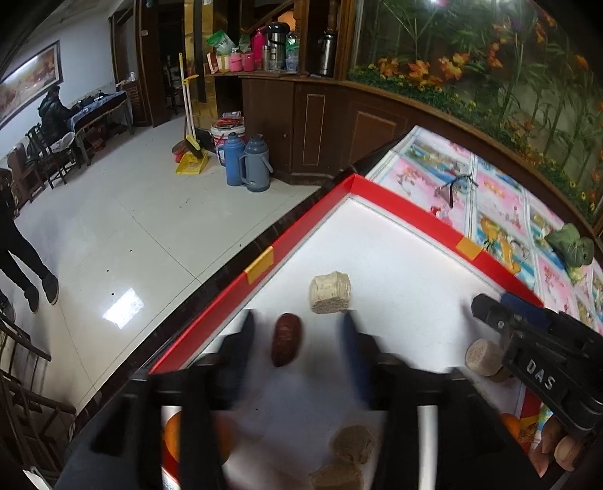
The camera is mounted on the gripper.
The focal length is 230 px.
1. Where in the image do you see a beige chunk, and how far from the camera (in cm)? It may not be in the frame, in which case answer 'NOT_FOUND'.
x=329, y=292, 13.3 cm
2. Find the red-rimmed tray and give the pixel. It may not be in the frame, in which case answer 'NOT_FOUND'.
x=260, y=260
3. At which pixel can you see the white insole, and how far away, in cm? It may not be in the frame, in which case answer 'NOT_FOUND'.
NOT_FOUND
